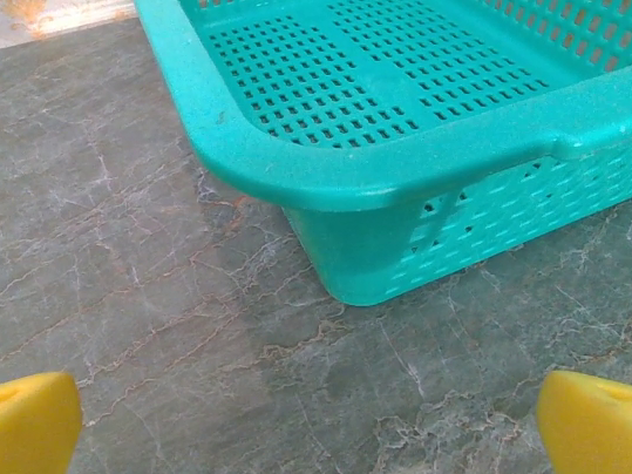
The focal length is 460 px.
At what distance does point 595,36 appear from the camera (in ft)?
0.827

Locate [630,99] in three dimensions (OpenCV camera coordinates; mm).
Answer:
(66, -29, 96)

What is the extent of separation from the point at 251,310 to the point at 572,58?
238mm

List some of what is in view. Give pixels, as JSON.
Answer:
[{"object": "teal plastic mesh basket", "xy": [396, 173]}]

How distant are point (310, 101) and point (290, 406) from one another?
0.181 metres

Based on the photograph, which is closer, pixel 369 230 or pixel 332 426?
pixel 369 230

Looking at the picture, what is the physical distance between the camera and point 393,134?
24.9cm

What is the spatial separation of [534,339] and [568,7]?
8.04 inches

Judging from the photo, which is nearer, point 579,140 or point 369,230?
point 579,140

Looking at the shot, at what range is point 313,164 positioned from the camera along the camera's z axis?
91mm

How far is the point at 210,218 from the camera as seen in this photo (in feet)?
0.725

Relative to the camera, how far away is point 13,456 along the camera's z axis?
7.5 centimetres

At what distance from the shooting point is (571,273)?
0.189 meters

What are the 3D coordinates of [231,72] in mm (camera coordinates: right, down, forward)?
(-57, -111, 303)

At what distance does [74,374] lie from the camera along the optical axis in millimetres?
173

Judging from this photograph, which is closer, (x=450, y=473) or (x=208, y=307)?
(x=450, y=473)

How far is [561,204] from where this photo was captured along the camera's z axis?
16.8cm

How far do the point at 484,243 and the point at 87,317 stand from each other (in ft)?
0.529
